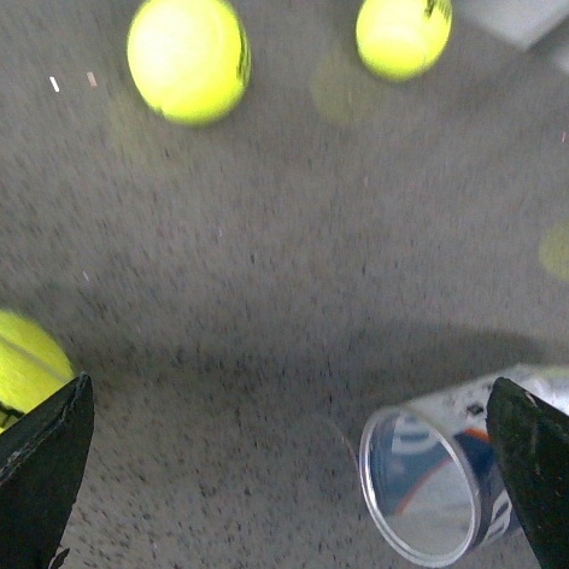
The depth of the yellow ball seen at column 402, row 33 is 13.5 inches.
Aligning the claw with the yellow ball seen at column 402, row 33 in the end effector's frame takes 4.2 inches right and 2.4 inches up.
